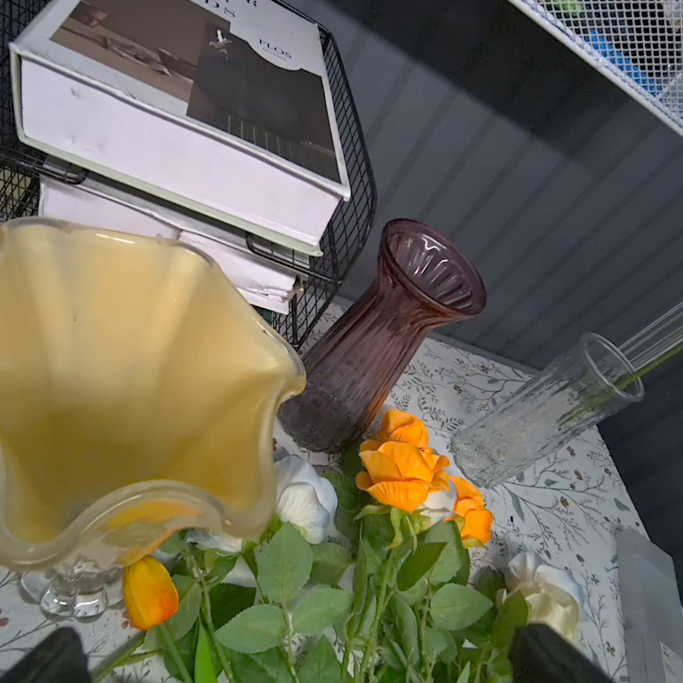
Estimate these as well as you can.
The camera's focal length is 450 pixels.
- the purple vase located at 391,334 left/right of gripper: Right.
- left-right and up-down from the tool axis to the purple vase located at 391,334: Right: 8 centimetres; down: 4 centimetres.
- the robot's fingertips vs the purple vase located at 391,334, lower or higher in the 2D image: Lower.
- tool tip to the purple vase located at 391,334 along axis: 29 centimetres.
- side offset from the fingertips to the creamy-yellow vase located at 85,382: Left: 11 centimetres.
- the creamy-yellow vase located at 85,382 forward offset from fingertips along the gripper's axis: 15 centimetres.
